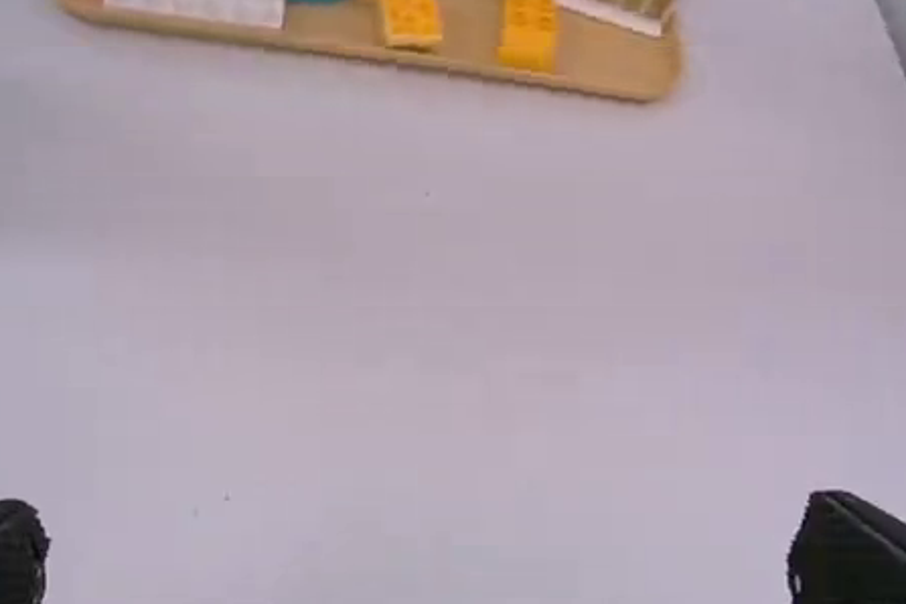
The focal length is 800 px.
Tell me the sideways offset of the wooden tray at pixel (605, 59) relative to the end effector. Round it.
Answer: Roughly 11 centimeters to the right for the wooden tray.
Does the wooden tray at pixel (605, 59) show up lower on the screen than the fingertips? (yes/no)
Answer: No.
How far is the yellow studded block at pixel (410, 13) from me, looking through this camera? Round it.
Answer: Approximately 45 centimeters.
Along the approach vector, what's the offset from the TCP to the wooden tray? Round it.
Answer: Looks like 43 centimeters.
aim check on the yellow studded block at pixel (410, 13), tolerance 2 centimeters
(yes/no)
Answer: Yes.
